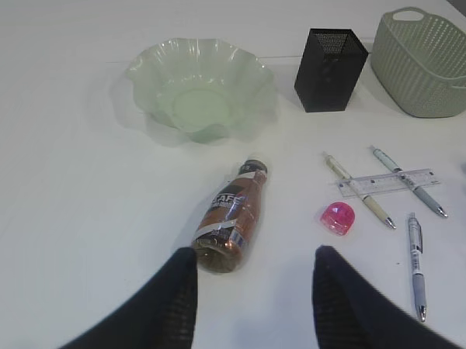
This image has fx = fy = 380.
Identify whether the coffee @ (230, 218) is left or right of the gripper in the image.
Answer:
Looks like left.
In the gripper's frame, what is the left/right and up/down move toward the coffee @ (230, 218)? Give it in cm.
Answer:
Shift 2.4 cm to the left and 11.6 cm down.
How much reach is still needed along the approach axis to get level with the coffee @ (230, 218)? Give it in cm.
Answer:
Approx. 25.8 cm.
